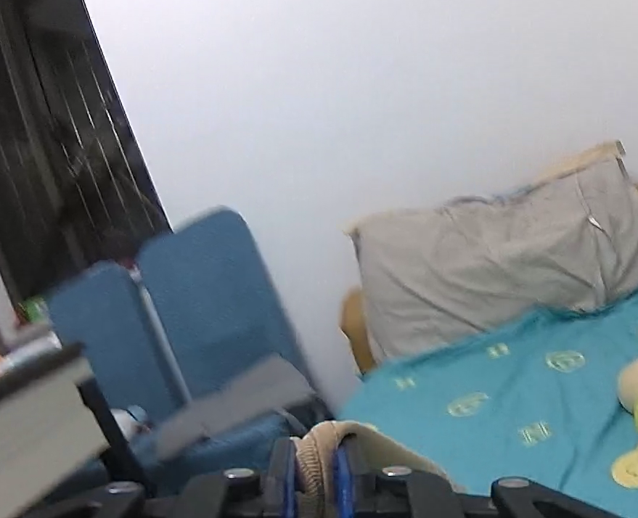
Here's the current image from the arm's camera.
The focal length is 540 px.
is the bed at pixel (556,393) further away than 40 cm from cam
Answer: Yes.
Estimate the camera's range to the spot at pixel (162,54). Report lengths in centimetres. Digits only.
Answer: 152.8
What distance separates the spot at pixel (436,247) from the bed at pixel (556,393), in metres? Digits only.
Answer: 0.494
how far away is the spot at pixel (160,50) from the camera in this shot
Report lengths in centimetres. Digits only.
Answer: 152.9
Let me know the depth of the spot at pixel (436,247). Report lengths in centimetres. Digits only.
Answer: 118.1
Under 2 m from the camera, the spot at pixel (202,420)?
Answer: Yes.
